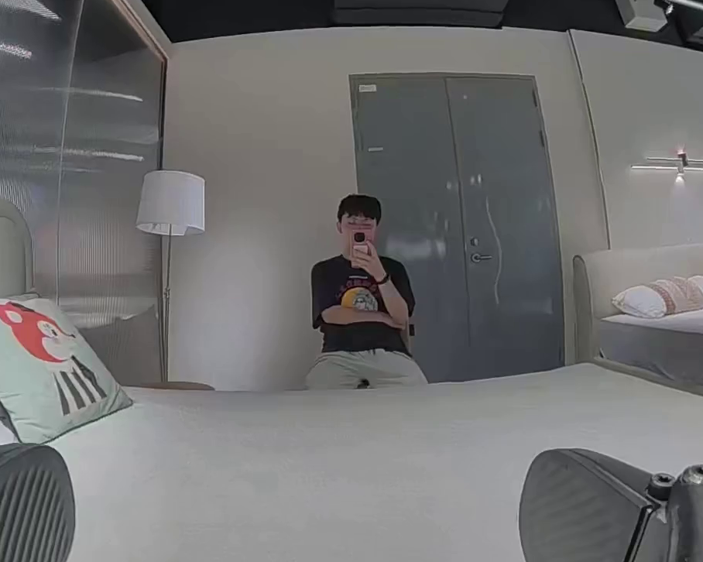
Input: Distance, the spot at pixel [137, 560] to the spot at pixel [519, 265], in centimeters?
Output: Straight line: 294.3 cm.
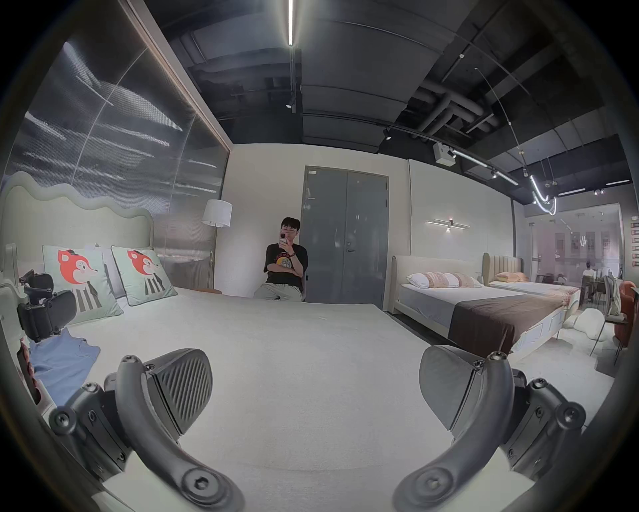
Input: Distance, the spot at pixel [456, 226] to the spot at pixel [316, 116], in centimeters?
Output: Straight line: 317.4 cm.
